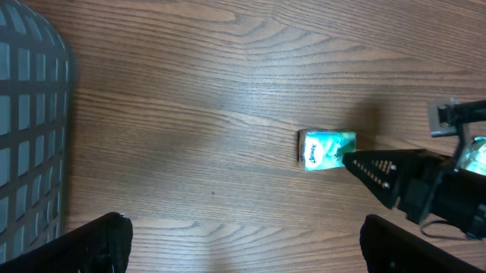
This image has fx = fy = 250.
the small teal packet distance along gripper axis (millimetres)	219
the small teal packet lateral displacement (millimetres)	right by 108
